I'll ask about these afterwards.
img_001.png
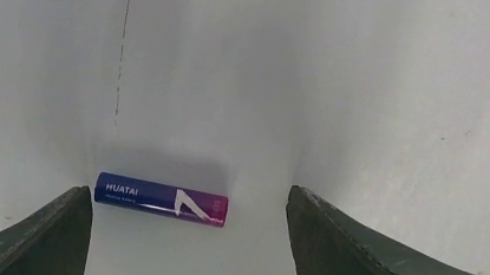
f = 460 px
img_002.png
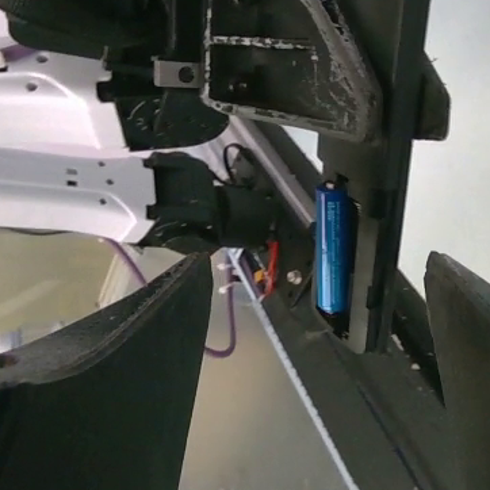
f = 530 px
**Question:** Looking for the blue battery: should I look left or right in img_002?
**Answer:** right

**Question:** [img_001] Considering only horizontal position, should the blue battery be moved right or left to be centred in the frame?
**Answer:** right

